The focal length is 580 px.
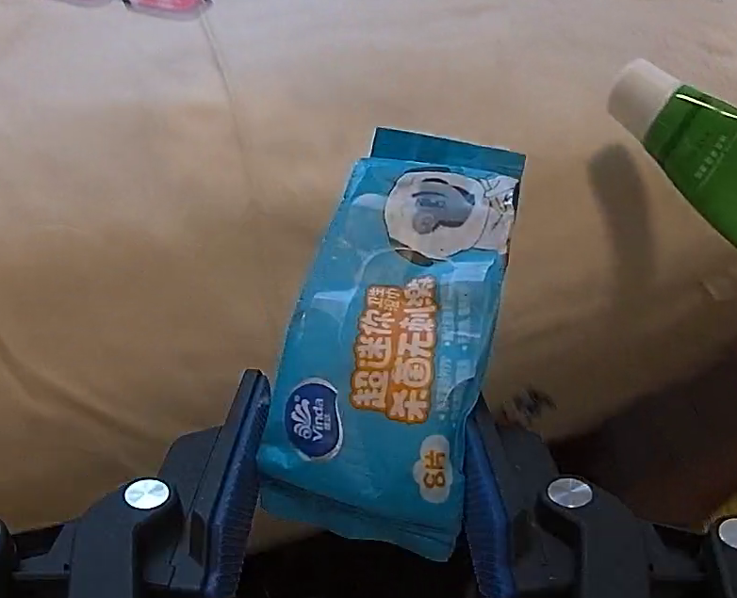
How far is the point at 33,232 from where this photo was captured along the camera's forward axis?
15.1cm

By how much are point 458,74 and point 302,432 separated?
0.572ft

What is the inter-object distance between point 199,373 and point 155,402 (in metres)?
0.017

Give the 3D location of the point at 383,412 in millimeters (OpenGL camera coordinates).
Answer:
(3, -21, -105)

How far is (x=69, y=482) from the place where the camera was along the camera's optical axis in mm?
169

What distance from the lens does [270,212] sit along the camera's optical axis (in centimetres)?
17.6

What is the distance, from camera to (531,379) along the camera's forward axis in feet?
0.818

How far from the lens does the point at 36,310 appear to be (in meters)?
0.149

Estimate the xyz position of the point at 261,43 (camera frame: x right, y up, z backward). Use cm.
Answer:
(-4.3, 10.3, -21.6)

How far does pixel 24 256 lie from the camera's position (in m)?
0.149

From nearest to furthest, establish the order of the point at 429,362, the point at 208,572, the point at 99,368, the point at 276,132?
the point at 208,572 < the point at 429,362 < the point at 99,368 < the point at 276,132

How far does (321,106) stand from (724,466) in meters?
0.769

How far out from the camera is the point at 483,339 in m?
0.109

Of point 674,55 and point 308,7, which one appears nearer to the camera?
point 308,7

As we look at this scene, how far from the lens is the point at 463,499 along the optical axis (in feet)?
0.325

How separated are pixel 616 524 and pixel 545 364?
177mm

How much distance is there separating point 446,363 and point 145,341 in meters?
0.097

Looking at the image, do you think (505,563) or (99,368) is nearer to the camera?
(505,563)

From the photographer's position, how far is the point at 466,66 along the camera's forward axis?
230mm

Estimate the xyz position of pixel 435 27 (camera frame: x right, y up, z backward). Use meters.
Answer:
(0.032, 0.125, -0.247)

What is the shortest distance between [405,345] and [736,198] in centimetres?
15.1

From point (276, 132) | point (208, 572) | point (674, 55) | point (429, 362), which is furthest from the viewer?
point (674, 55)

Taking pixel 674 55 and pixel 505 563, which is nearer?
pixel 505 563
